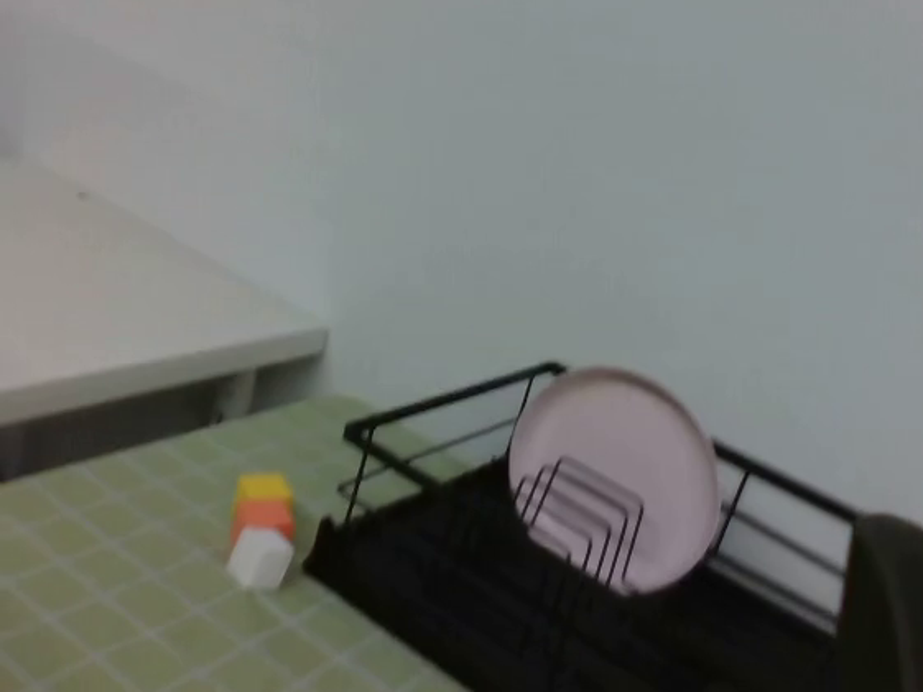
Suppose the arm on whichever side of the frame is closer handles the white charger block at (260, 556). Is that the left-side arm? Yes.
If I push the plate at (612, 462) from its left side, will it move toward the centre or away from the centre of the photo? Away from the centre.
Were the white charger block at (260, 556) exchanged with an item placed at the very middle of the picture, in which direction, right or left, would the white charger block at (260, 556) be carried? Right.
